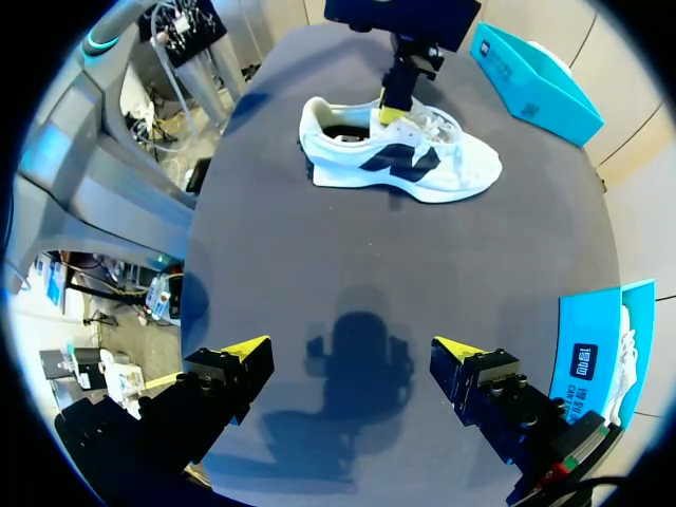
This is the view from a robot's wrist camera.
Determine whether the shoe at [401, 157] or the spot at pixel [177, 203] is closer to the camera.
The shoe at [401, 157].
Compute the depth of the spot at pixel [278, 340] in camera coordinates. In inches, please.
10.7 in.
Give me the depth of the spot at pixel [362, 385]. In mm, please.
255 mm.
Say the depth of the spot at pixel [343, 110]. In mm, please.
240 mm.
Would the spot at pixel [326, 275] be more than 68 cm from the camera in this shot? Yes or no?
No.
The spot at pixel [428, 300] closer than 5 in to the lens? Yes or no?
No.
